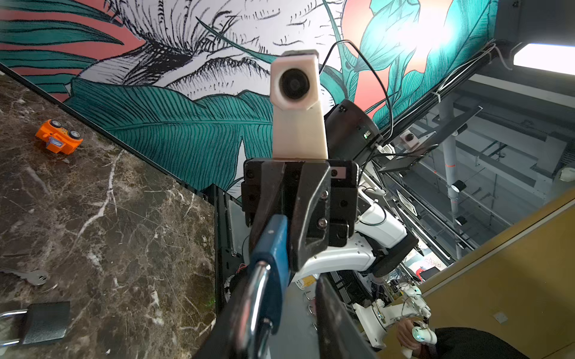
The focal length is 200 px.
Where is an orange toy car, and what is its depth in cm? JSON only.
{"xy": [59, 137], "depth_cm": 28.7}
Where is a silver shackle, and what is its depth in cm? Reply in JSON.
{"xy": [253, 298], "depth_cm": 6.8}
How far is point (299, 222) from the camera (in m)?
0.11
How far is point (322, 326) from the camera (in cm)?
7.2
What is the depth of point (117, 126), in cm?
46.2
